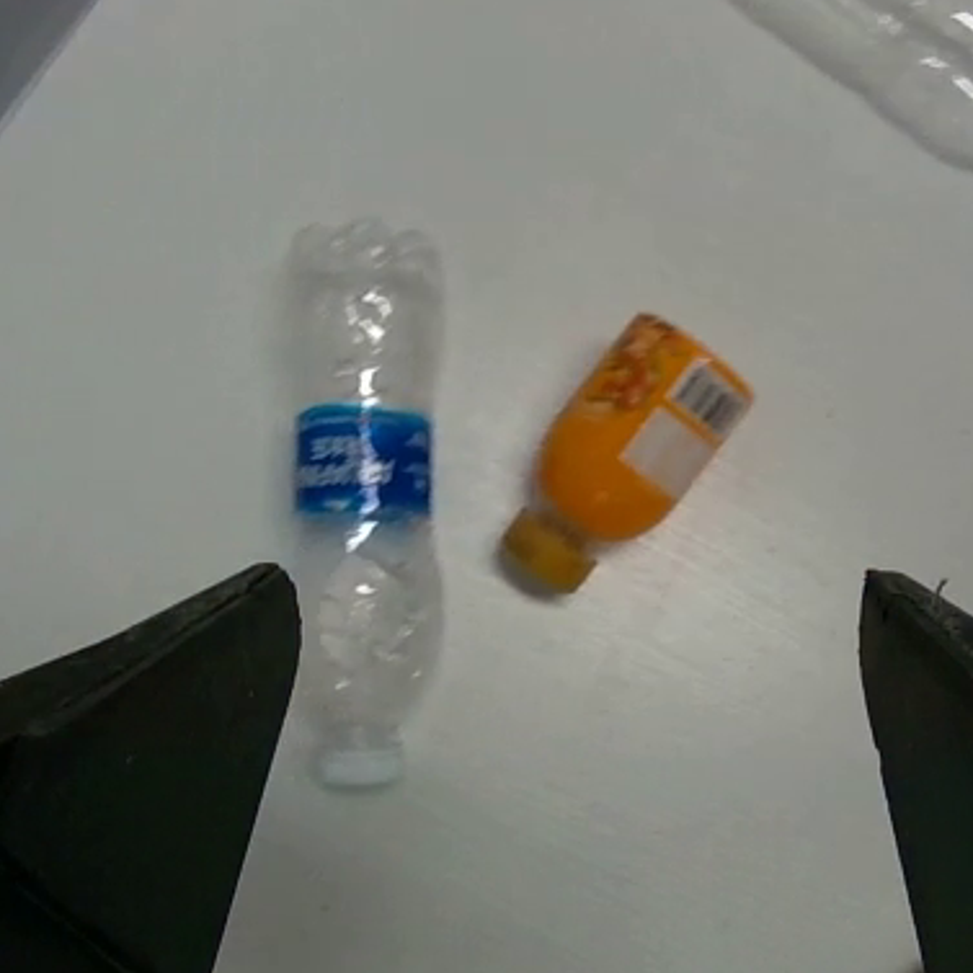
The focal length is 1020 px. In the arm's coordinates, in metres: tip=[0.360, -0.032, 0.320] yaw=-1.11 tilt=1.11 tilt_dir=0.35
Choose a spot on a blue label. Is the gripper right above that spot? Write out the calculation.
Blue label: pixel (362, 458)
Going straight down, the gripper lands at: (455, 661)
Error right in the image ≈ -0.042 m
Error up in the image ≈ 0.075 m
Image right, in the arm's axes = (cos(yaw), sin(yaw)) = (cos(-1.11), sin(-1.11)) = (0.445, -0.896)
Image up, in the arm's axes = (-sin(yaw), cos(yaw)) = (0.896, 0.445)
Move = error right * image right + error up * image up = -0.042 * (0.445, -0.896) + 0.075 * (0.896, 0.445) = (0.049, 0.071) m
Target = tip + move = (0.360, -0.032) + (0.049, 0.071) = (0.409, 0.039) m
Length of the move = sqrt(0.049^2 + 0.071^2) = 0.086 m
Lined up (within 0.02 m)? 0.086 >= 0.02, so no
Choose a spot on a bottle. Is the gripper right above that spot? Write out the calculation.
Bottle: pixel (367, 282)
Going straight down, the gripper lands at: (455, 661)
Error right in the image ≈ -0.044 m
Error up in the image ≈ 0.150 m
Image right, in the arm's axes = (cos(yaw), sin(yaw)) = (cos(-1.11), sin(-1.11)) = (0.445, -0.896)
Image up, in the arm's axes = (-sin(yaw), cos(yaw)) = (0.896, 0.445)
Move = error right * image right + error up * image up = -0.044 * (0.445, -0.896) + 0.150 * (0.896, 0.445) = (0.115, 0.106) m
Target = tip + move = (0.360, -0.032) + (0.115, 0.106) = (0.475, 0.074) m
Length of the move = sqrt(0.115^2 + 0.106^2) = 0.156 m
Lined up (within 0.02 m)? 0.156 >= 0.02, so no
